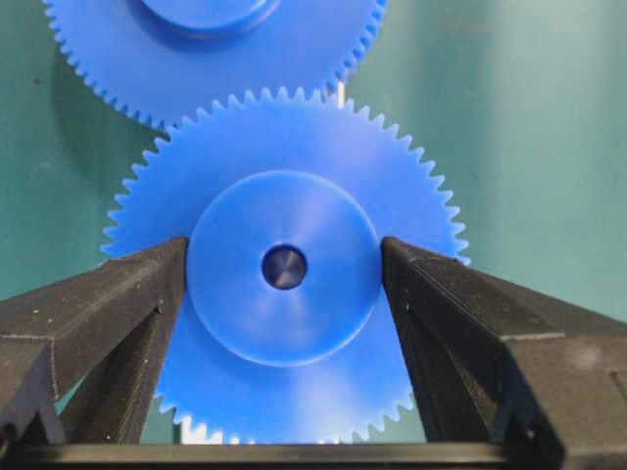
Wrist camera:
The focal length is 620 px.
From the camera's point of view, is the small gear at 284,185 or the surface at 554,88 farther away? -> surface at 554,88
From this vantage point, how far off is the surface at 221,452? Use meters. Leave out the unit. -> 0.075
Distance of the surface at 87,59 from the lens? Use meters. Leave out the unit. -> 0.171
